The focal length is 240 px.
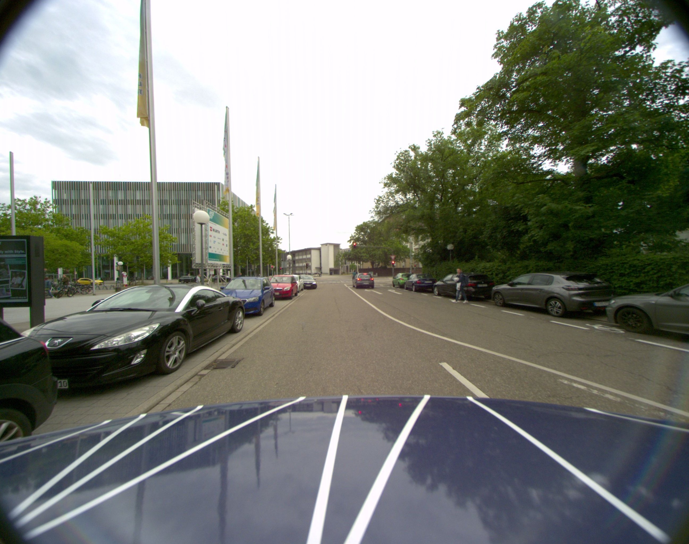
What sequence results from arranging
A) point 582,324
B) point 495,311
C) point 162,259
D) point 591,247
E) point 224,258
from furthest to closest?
point 162,259, point 224,258, point 591,247, point 495,311, point 582,324

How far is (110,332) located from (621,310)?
10405mm

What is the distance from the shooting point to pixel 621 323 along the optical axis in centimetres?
591

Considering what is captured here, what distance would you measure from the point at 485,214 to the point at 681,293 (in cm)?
1661

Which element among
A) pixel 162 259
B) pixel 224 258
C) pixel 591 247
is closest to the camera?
pixel 591 247

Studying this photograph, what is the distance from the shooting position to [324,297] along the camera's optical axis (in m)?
16.5

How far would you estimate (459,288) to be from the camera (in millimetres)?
11362

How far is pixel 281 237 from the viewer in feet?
113

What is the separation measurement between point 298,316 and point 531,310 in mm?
8676

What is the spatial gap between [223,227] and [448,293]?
569 inches

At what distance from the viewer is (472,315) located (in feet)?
28.5

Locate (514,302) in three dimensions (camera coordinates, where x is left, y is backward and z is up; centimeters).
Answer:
(-660, -945, -110)

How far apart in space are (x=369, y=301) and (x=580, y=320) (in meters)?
8.40

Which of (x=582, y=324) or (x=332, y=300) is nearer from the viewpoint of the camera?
(x=582, y=324)

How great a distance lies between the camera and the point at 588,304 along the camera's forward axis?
23.6ft

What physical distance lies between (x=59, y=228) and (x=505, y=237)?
51984 millimetres

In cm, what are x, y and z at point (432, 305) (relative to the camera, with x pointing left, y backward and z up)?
(-407, -1134, -144)

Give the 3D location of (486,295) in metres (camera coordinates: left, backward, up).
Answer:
(-6.98, -12.02, -1.05)

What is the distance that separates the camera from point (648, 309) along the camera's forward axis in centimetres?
538

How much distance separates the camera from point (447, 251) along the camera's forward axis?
23382mm

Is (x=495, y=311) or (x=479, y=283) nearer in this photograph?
(x=495, y=311)

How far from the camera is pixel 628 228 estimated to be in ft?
32.7

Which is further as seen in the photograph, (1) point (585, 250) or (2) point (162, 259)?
(2) point (162, 259)
